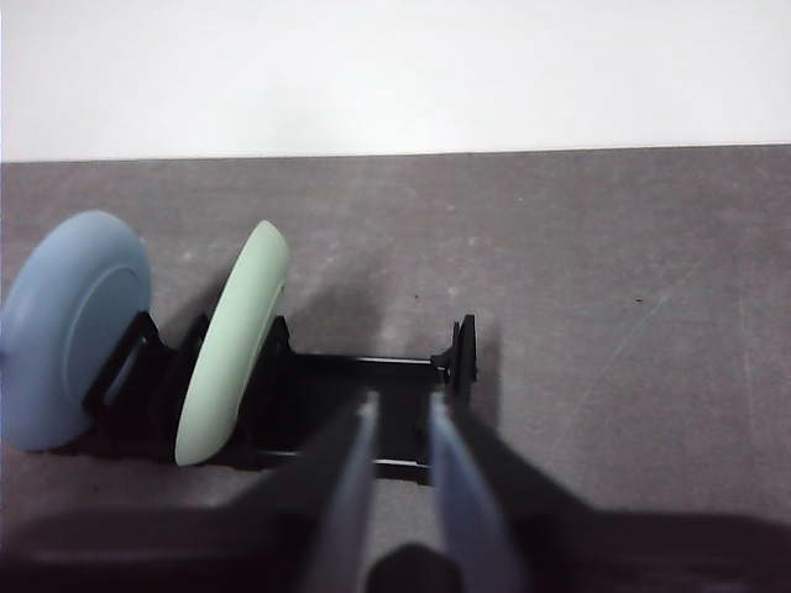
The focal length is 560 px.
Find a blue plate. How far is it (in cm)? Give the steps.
Location: (80, 287)
Opposite edges: (8, 442), (118, 220)
Size in the image = sqrt((118 - 8)^2 + (442 - 220)^2) = 248 px
Actual size: about 18.3 cm
Depth = focal length * actual size / size in the image = 560 * 18.3 / 248 = 41.3 cm
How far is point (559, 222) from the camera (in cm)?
65.6
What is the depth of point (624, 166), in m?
0.722
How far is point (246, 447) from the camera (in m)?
0.452
